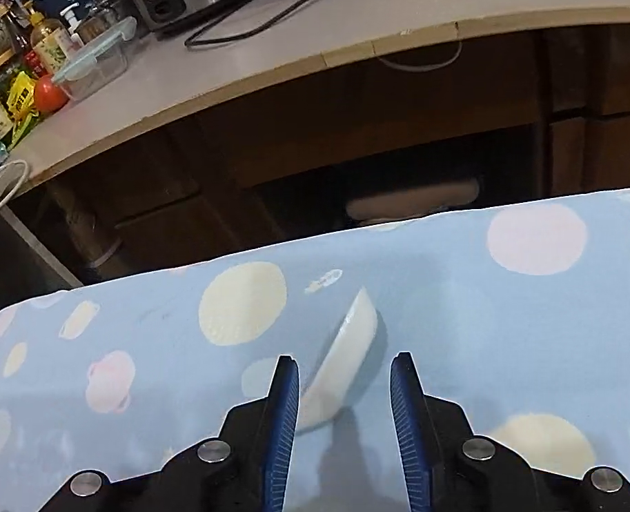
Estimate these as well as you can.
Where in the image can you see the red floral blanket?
I can't spot any red floral blanket.
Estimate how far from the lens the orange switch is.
I can't tell, because I don't see any orange switch.
